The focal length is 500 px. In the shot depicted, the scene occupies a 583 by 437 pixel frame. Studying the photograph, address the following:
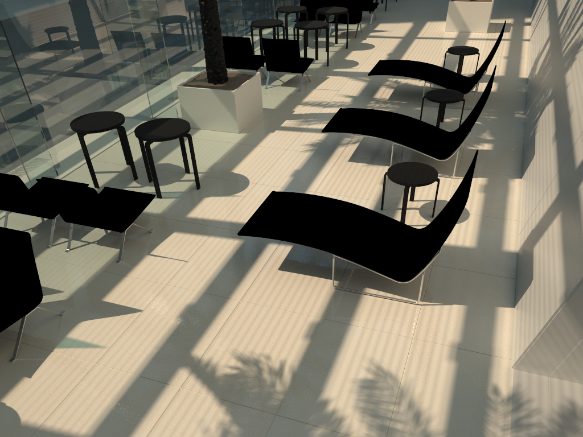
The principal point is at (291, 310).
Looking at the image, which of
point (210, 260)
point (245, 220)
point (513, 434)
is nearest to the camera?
point (513, 434)

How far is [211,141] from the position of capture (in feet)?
25.2

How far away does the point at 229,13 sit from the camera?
9727 mm

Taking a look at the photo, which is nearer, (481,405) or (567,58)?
(481,405)

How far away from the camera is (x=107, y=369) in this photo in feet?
13.6

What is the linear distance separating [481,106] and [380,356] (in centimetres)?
377

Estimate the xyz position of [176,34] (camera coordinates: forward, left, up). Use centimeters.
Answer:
(865, 201, 481)

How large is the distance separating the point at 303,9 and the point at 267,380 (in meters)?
10.3

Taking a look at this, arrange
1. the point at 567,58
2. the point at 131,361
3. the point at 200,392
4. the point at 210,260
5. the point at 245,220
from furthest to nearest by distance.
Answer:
1. the point at 567,58
2. the point at 245,220
3. the point at 210,260
4. the point at 131,361
5. the point at 200,392

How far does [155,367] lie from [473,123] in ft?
15.3

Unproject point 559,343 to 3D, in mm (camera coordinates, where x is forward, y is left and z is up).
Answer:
(3679, -1986, -246)

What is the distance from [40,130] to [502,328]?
5.48 meters

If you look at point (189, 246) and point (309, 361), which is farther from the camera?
point (189, 246)

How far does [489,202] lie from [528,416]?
320cm

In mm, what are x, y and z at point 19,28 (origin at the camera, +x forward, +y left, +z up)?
(5829, 3193, 3321)

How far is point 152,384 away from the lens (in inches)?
157

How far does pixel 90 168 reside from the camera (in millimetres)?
6442

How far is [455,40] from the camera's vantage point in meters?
11.7

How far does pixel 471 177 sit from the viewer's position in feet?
13.2

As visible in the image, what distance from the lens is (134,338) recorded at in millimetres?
4410

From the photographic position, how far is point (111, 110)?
753 cm

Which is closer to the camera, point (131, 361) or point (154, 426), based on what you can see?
point (154, 426)

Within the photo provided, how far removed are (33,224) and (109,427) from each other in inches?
136
